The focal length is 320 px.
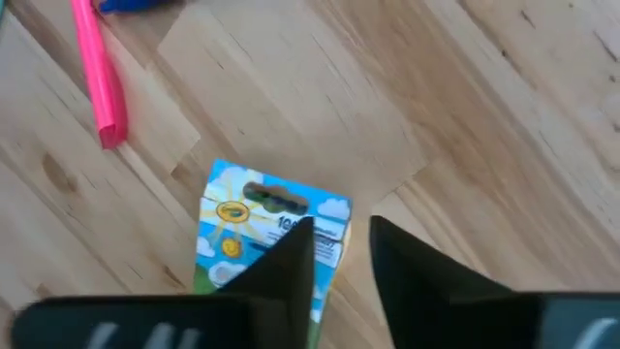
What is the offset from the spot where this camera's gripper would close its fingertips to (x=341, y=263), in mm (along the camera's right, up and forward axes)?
(3, -30, 60)

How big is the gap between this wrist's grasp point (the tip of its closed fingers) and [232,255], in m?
0.048

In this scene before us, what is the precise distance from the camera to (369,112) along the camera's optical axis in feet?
0.473

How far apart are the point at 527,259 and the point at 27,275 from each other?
0.353 metres

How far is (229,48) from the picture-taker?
0.507ft

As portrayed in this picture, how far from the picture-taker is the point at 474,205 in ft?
0.465

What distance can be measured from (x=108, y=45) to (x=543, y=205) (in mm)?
234

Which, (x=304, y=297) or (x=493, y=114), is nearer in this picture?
(x=304, y=297)

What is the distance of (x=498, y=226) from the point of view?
142 mm

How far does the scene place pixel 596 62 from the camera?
11.6 cm

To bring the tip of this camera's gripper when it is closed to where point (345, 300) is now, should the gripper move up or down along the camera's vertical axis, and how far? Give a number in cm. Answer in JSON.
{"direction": "down", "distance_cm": 5.2}

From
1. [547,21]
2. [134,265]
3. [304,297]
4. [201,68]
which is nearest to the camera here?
[304,297]

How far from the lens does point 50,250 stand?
9.31 inches

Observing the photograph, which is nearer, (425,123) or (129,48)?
(425,123)

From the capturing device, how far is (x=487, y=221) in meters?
0.142

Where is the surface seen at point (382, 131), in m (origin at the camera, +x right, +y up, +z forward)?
(0.030, 0.020, 0.145)

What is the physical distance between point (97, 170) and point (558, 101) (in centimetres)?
25.1

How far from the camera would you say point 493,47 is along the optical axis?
12.4 cm

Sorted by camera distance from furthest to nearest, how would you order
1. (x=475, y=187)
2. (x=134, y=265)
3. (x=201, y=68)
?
(x=134, y=265) > (x=201, y=68) > (x=475, y=187)

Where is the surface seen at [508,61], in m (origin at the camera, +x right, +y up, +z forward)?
(0.076, 0.045, 0.124)

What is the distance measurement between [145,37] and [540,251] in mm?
221

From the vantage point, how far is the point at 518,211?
0.137 metres

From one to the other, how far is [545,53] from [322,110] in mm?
92

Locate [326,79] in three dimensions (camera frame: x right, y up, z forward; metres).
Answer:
(0.005, 0.044, 0.145)

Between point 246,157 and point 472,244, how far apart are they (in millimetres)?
120

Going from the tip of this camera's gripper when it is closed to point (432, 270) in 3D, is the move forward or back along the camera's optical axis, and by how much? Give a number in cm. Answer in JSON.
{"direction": "back", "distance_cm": 4.3}

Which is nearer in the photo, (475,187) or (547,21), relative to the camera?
(547,21)
